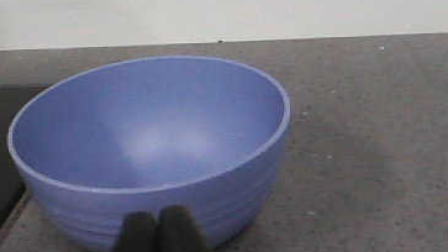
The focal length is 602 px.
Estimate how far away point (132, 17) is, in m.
0.61
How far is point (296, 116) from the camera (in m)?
0.45
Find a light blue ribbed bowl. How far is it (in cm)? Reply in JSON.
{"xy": [150, 147], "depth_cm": 39.3}
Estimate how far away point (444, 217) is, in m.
0.33
